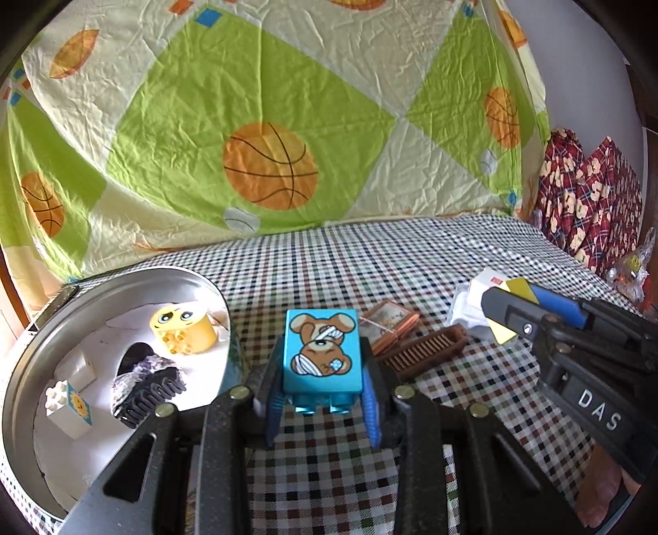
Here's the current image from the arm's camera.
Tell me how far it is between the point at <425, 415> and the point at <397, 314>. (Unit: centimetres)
approx. 16.4 cm
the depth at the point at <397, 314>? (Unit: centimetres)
approx. 22.5 cm
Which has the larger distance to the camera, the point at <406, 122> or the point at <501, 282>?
the point at <406, 122>
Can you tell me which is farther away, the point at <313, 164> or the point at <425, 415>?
the point at <313, 164>
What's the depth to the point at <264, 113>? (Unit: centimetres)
approx. 32.7 cm
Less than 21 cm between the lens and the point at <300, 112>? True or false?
false
